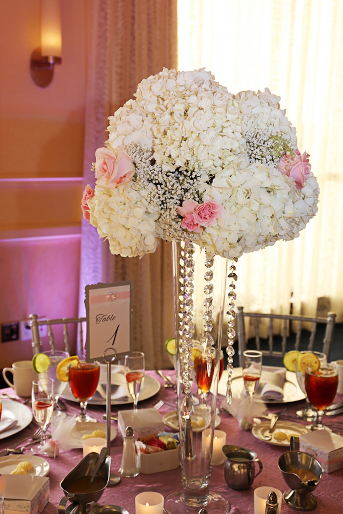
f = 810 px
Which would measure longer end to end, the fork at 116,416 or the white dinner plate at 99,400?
white dinner plate
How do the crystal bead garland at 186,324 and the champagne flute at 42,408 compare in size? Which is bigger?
crystal bead garland
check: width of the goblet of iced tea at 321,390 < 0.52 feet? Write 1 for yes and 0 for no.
1
